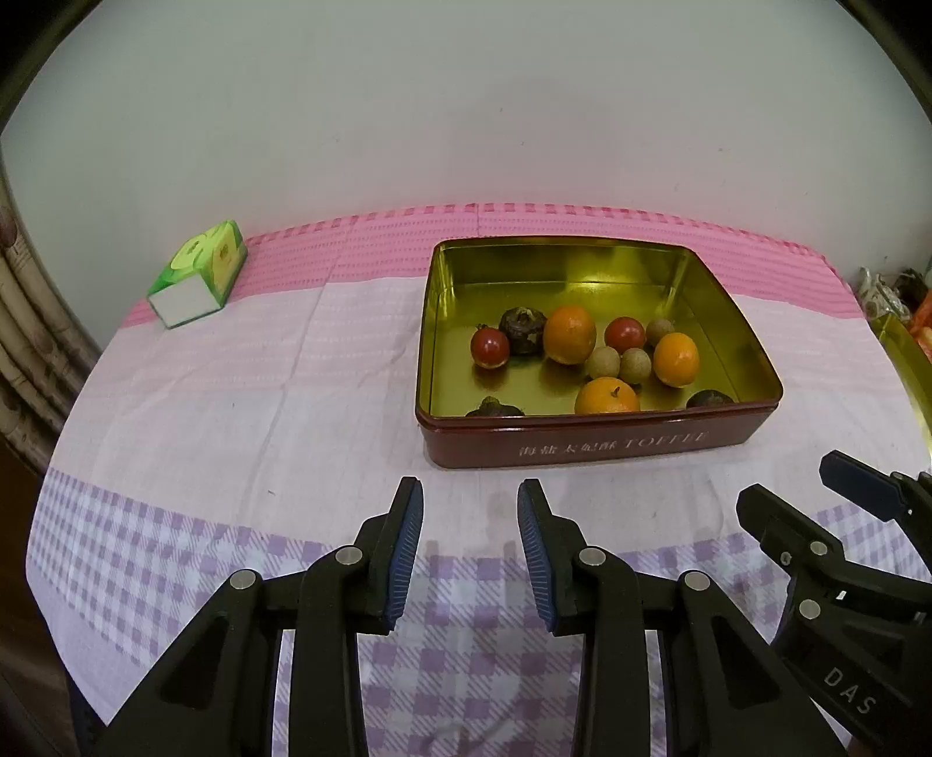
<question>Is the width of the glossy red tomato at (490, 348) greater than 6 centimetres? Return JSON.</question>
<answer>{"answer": false}</answer>
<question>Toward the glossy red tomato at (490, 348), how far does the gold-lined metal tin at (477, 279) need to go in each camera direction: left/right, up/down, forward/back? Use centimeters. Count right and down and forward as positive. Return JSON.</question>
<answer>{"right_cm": 0.6, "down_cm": 7.0, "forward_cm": -6.9}</answer>
